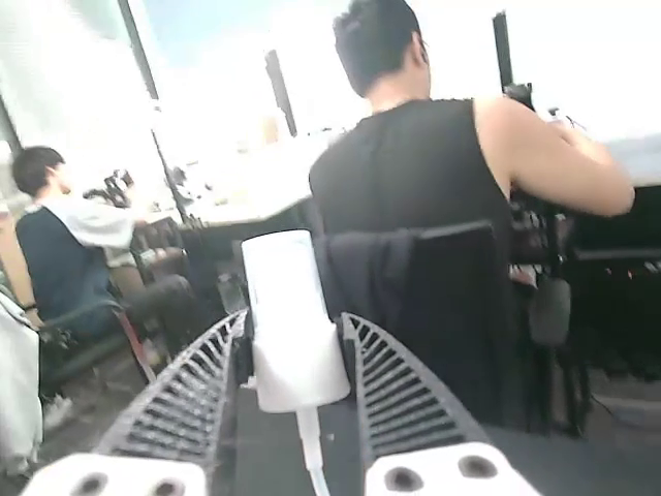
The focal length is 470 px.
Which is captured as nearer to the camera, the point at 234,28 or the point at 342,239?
the point at 342,239

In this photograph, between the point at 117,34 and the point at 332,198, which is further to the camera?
the point at 117,34

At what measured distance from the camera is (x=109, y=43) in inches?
125.99

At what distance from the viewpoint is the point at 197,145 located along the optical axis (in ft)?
10.617

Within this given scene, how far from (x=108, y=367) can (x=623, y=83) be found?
2388 millimetres

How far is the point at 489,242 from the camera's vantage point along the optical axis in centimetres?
66.7

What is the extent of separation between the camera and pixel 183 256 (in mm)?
2335

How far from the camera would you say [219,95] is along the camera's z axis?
3.084 meters

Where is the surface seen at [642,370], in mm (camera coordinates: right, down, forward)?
(831, 332, 1223)

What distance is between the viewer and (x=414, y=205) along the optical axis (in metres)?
0.759

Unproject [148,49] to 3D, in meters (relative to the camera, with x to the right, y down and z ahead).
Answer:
(-1.199, -1.323, 3.212)

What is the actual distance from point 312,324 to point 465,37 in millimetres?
2347

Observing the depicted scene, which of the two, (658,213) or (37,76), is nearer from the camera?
(658,213)

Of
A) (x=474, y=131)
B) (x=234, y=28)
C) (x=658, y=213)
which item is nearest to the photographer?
(x=474, y=131)

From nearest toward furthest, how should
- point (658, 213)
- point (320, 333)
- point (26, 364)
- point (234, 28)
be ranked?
point (320, 333), point (658, 213), point (26, 364), point (234, 28)

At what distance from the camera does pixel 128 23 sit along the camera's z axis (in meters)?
3.198

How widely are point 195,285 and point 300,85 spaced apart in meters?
1.324

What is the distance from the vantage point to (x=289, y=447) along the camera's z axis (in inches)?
21.94

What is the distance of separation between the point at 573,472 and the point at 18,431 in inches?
65.29

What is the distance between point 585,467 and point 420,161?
0.474 metres

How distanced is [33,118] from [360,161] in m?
2.770

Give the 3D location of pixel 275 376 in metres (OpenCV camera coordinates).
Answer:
(-0.013, 0.037, 0.128)

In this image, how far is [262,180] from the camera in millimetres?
2622
